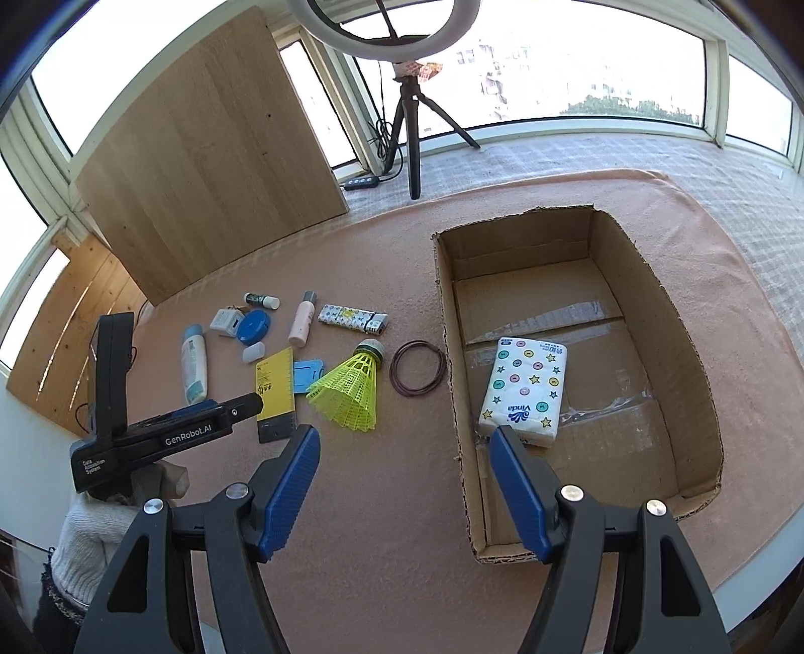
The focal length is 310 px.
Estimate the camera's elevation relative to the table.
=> Around 23.4 cm.
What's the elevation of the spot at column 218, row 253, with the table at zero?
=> Around 3.1 cm.
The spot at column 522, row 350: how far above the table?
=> Around 3.3 cm.
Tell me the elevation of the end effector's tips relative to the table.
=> Around 11.1 cm.
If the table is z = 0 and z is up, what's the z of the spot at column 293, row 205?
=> Around 4.5 cm.
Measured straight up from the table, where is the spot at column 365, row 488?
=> Around 0.0 cm.
